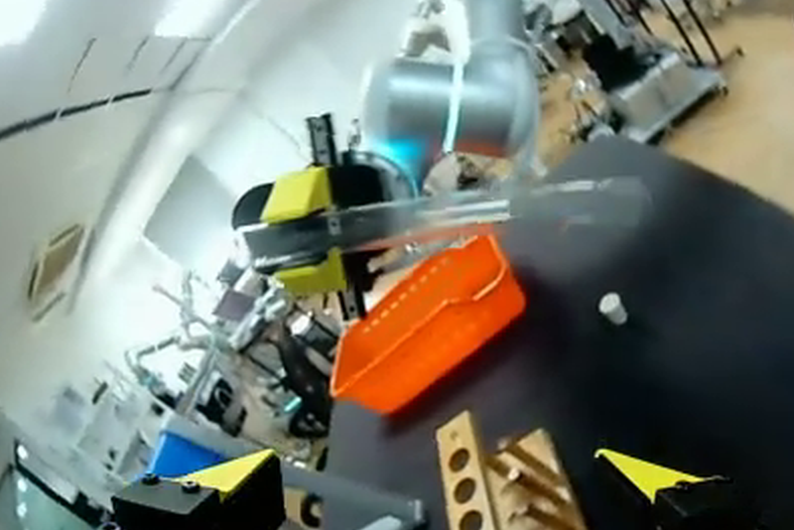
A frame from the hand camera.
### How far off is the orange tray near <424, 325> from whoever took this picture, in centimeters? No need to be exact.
About 51 centimeters.

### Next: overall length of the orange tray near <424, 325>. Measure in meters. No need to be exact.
Estimated 0.31 meters.

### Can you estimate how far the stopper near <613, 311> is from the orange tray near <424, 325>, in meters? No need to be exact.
Best guess: 0.22 meters.

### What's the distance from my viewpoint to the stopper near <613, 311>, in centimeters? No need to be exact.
About 39 centimeters from the camera.

